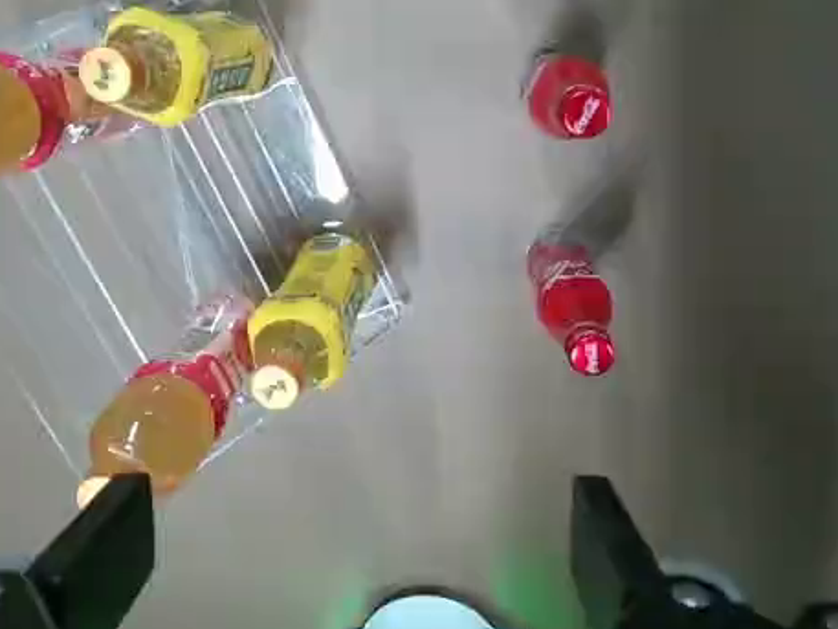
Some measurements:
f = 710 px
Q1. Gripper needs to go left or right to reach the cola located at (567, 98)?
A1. right

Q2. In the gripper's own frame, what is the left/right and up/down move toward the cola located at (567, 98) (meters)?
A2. right by 0.093 m, then up by 0.107 m

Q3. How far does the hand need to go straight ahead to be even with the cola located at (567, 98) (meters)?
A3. roughly 0.251 m

